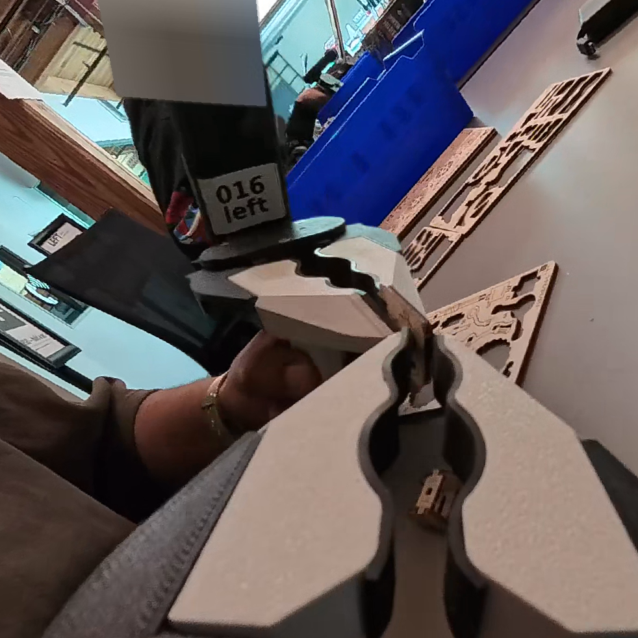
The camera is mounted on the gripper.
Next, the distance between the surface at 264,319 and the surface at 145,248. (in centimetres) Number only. 150.0
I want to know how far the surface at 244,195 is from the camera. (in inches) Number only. 11.2
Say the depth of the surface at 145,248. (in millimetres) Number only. 1624
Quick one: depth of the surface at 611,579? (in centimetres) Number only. 5.9
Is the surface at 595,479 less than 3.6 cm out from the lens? Nope
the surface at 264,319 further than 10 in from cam Nope
